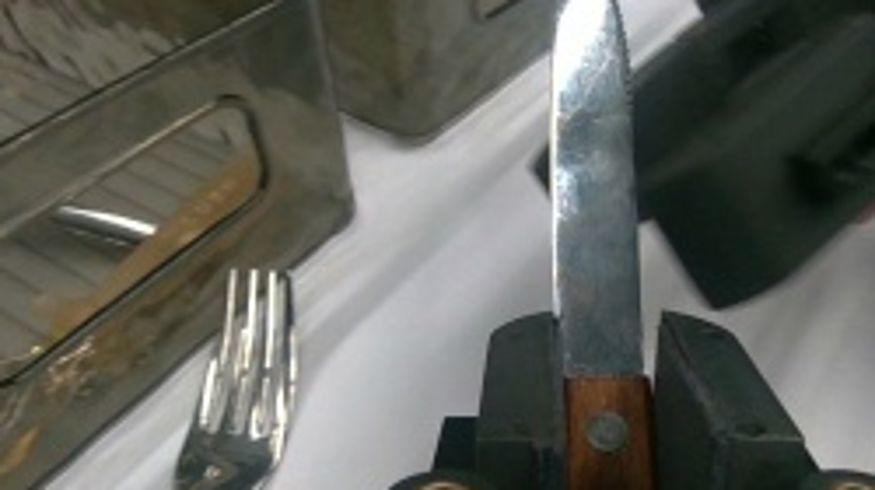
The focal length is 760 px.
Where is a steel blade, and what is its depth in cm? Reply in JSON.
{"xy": [593, 183], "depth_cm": 11.1}
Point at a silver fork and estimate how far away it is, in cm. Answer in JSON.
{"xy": [243, 421], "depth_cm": 19.2}
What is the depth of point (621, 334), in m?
0.096
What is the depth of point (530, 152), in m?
0.271
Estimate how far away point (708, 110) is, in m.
0.154
